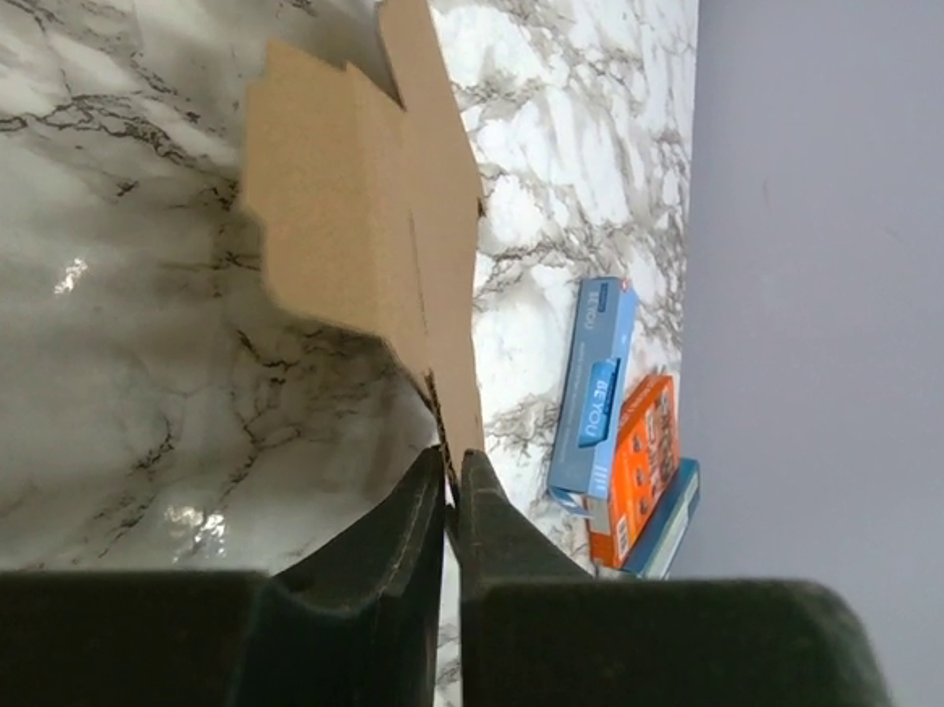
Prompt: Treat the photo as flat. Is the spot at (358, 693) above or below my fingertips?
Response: Below

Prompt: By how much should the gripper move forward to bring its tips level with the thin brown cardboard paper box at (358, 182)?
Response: 4.5 cm

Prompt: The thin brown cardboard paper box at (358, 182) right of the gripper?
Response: No

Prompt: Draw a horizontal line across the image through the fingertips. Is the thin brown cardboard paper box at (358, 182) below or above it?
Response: Above

